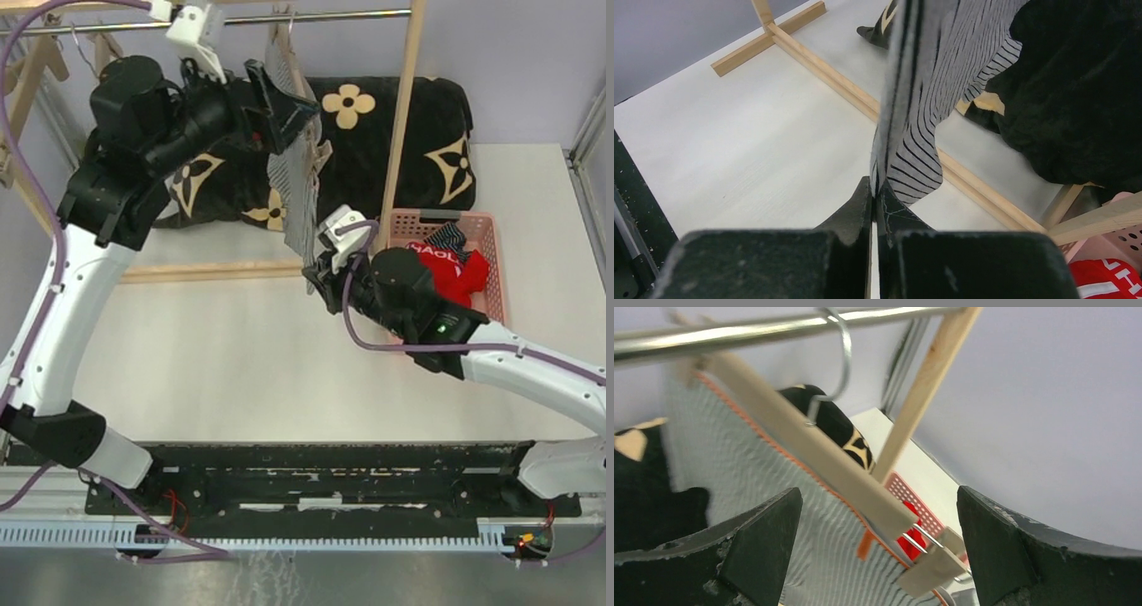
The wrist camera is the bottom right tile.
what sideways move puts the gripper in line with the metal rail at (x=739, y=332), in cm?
5.2cm to the left
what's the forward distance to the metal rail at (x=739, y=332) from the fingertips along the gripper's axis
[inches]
0.8in
